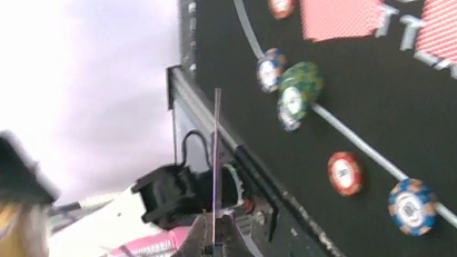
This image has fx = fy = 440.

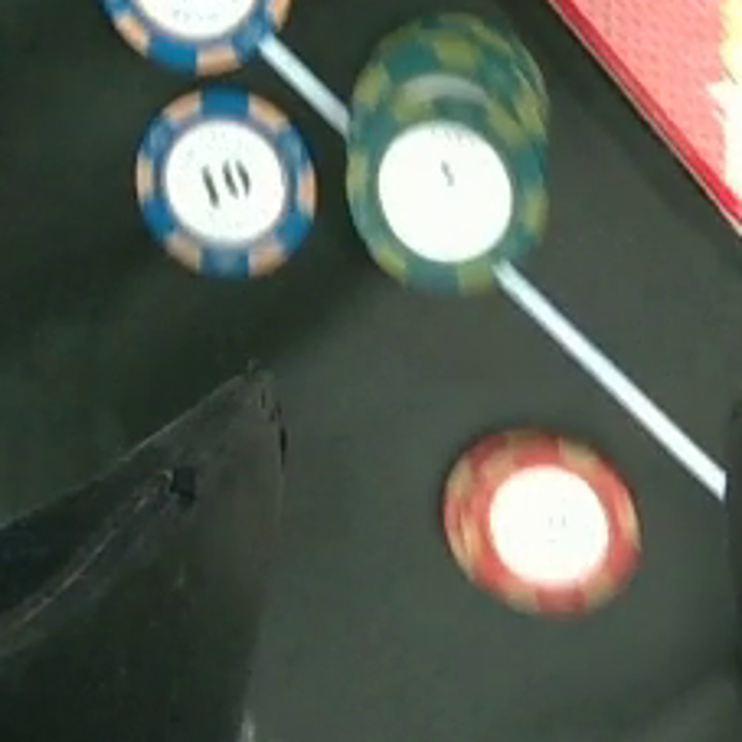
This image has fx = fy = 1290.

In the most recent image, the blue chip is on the left.
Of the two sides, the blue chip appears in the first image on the right.
